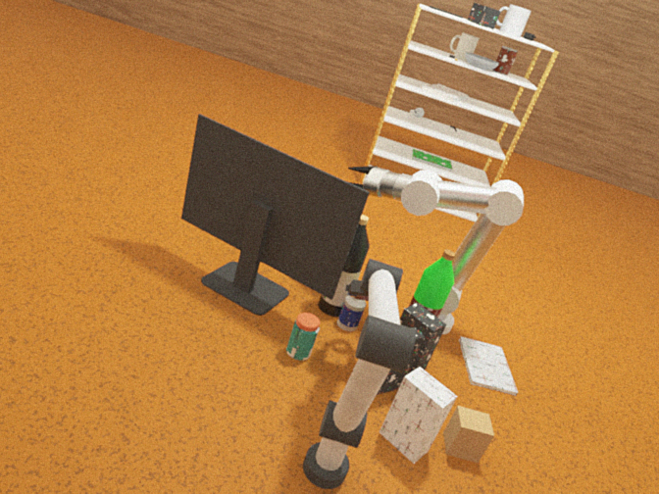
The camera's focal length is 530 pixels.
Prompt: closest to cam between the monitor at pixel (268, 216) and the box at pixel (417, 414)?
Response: the box

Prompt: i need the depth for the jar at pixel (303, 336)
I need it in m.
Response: 1.31 m

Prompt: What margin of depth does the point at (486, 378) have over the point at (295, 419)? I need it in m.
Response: 0.30 m

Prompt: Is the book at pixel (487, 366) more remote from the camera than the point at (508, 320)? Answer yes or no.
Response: no

